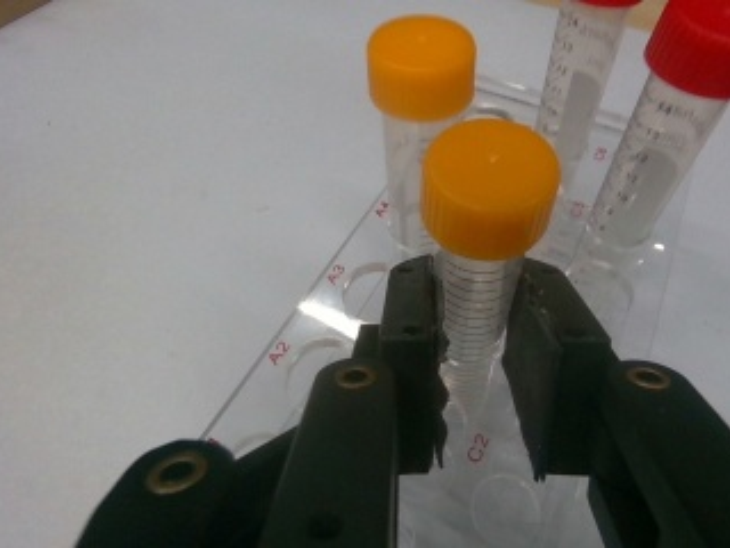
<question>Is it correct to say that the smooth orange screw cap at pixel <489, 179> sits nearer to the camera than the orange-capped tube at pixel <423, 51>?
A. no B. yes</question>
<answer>B</answer>
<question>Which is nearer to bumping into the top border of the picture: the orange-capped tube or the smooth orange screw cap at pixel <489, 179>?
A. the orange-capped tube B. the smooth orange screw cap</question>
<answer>A</answer>
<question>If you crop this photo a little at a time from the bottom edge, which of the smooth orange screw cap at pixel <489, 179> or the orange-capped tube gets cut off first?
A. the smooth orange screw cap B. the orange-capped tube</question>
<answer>A</answer>
